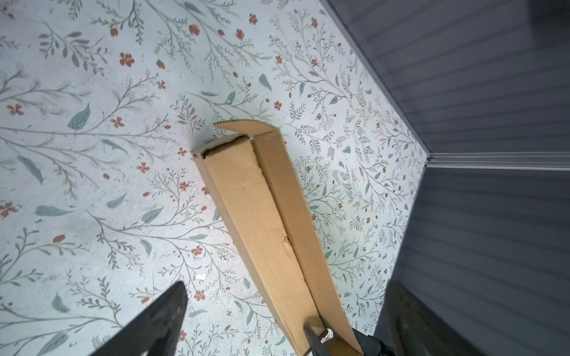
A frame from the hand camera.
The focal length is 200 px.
the box at (246, 169) forward offset from fingertips along the tool axis: 121 mm
in-plane offset from the tool axis to the box at (246, 169): 36 mm to the left and 6 mm up
